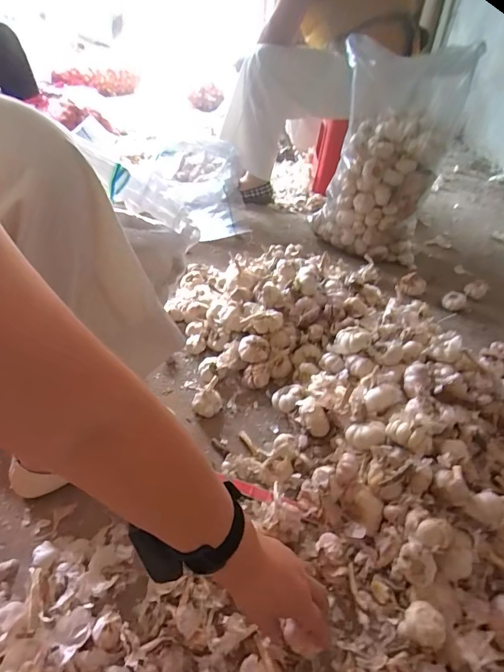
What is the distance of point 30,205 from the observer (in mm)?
304

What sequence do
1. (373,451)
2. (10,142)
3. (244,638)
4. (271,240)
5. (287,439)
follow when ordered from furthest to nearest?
(271,240) → (287,439) → (373,451) → (244,638) → (10,142)

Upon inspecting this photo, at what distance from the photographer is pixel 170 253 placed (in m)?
0.584

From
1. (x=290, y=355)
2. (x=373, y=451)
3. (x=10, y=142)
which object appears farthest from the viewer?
(x=290, y=355)

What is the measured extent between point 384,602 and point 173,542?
1.035 ft

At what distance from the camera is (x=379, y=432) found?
57.4 cm

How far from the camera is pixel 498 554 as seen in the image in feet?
1.582

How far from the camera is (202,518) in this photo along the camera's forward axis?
0.980ft

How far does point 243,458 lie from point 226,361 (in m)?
0.209

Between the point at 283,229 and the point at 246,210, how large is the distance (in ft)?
0.522

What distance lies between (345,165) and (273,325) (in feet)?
1.888

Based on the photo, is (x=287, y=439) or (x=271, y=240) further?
(x=271, y=240)

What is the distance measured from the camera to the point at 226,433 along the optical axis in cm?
66.3

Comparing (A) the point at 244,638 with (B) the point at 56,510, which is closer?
(A) the point at 244,638

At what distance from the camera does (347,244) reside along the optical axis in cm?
114.5

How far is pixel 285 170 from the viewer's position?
167.8 cm

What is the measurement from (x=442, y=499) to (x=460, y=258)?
38.32 inches

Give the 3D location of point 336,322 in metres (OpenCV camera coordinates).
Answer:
(0.171, -0.027, 0.767)

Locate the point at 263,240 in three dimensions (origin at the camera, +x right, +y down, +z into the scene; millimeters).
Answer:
(36, -310, 1235)

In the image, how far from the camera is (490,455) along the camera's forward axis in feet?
1.973

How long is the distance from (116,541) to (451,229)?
1382 millimetres

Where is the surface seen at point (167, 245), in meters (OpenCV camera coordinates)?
(-0.126, -0.135, 0.568)

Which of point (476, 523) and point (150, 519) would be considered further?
point (476, 523)
